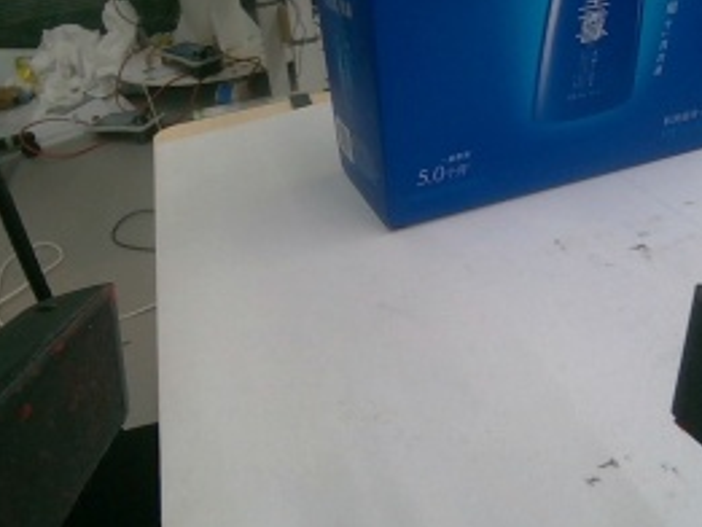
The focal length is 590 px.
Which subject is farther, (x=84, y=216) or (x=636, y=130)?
(x=84, y=216)

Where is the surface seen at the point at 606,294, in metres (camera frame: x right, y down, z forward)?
(0.130, 0.016, 0.300)

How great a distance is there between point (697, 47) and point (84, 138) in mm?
2672

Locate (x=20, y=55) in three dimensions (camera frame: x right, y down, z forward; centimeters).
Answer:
(-141.9, -89.4, 248.6)

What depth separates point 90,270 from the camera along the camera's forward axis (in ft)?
5.430

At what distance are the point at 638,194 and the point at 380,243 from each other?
165 mm

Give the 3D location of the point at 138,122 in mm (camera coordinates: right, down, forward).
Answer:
(-935, -621, 2565)

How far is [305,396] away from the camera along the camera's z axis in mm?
277

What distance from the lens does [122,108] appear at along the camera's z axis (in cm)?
261.9

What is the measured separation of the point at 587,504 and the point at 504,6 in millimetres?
251

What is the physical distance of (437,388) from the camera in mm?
267

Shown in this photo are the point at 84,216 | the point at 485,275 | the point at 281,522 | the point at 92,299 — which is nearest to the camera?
the point at 92,299

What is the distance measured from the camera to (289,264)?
1.207 feet

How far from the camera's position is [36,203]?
6.953 ft

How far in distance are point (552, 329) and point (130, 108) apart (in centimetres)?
267.5

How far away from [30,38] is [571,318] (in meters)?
2.869

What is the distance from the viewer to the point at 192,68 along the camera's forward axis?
2.481 meters

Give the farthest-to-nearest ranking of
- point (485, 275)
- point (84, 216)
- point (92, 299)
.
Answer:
point (84, 216)
point (485, 275)
point (92, 299)

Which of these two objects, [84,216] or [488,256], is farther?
[84,216]

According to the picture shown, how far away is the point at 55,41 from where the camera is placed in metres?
2.456

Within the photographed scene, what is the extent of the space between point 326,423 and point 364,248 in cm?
13.5

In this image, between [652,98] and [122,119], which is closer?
[652,98]

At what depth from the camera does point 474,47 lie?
326 millimetres
